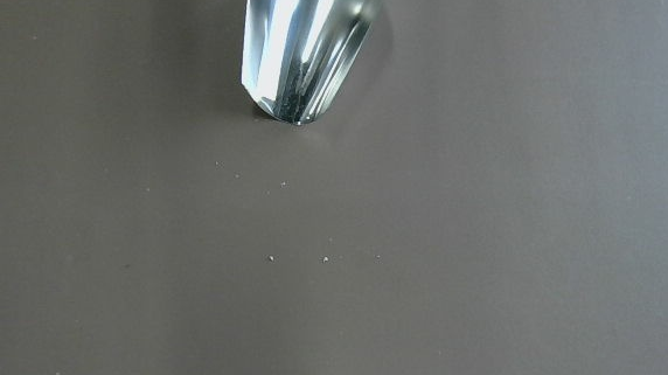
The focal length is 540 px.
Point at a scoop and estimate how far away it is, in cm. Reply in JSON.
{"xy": [305, 21], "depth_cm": 39.1}
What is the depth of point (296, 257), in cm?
39.0
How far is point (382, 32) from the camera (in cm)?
41.3
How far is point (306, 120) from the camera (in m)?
0.397
